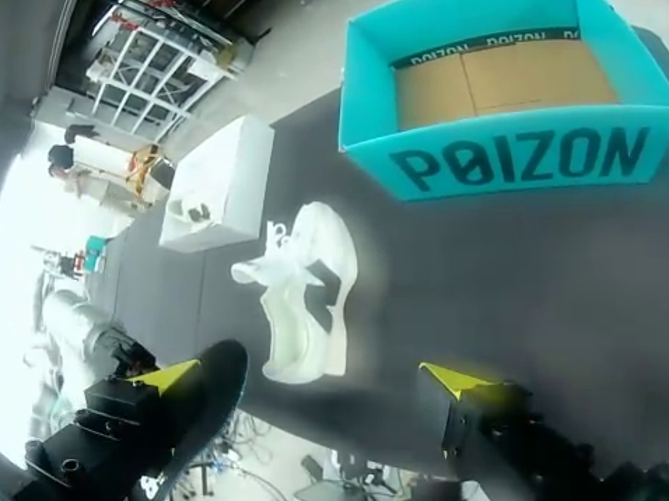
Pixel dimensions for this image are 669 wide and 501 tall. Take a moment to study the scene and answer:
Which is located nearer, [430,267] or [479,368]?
[479,368]

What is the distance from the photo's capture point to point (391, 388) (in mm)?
381

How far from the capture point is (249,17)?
10.651 ft

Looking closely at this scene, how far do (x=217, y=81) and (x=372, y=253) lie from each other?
398.3cm

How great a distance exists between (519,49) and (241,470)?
237.3 cm

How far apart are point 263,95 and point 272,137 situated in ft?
6.99

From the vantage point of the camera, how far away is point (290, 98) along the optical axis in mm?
2117

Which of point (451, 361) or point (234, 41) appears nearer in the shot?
point (451, 361)

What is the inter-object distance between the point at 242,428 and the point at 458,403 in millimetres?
1986

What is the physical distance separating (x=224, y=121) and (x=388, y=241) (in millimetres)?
2993

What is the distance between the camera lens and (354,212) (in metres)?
0.49

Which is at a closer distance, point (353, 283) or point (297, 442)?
point (353, 283)

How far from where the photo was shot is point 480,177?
0.32 meters

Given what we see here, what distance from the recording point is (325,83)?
6.245 ft

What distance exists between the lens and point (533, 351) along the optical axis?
280 mm

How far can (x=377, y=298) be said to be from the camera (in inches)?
16.92

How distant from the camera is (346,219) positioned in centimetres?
49.8

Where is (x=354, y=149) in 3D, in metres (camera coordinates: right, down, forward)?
(0.024, -0.113, 0.316)

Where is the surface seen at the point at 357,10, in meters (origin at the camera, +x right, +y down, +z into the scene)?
(0.242, -2.065, 1.919)

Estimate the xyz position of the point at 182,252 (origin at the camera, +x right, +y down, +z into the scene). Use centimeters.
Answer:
(-49.3, 0.5, 87.3)

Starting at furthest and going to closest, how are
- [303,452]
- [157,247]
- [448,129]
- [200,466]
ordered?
[200,466]
[303,452]
[157,247]
[448,129]

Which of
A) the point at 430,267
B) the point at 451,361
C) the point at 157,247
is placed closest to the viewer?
the point at 451,361

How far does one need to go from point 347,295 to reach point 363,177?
203 mm
